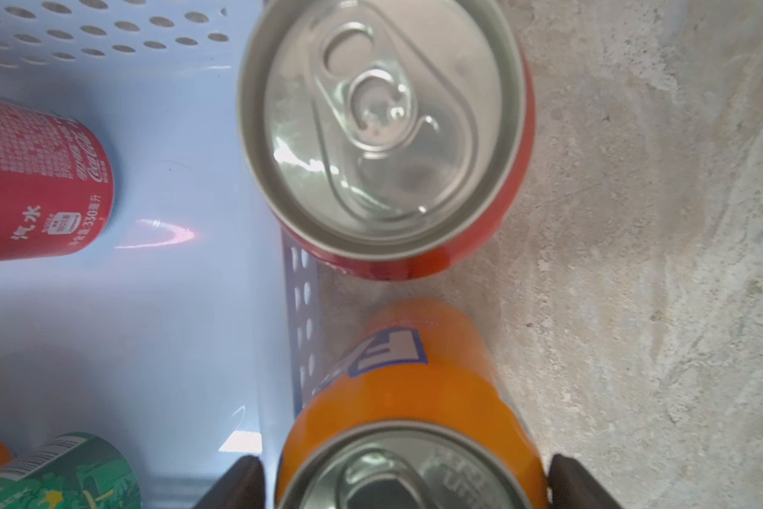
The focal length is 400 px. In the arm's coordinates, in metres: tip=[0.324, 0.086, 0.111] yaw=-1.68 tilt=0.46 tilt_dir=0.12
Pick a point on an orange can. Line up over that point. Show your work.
Orange can: at (407, 394)
Where the gripper would land: (406, 474)
Error right in the picture ≈ 0.001 m
Error up in the picture ≈ 0.023 m
Picture right, in the arm's axes = (cos(yaw), sin(yaw)) = (cos(-1.68), sin(-1.68)) = (-0.109, -0.994)
Picture up, in the arm's axes = (-sin(yaw), cos(yaw)) = (0.994, -0.109)
Move = error right × picture right + error up × picture up = 0.001 × (-0.109, -0.994) + 0.023 × (0.994, -0.109) = (0.023, -0.004) m
Goal = tip + move = (0.324, 0.086) + (0.023, -0.004) = (0.347, 0.082) m
Distance to move = √(0.023² + (-0.004)²) = 0.023 m
Lined up before moving (within 0.02 m)? 0.023 ≥ 0.02, so no
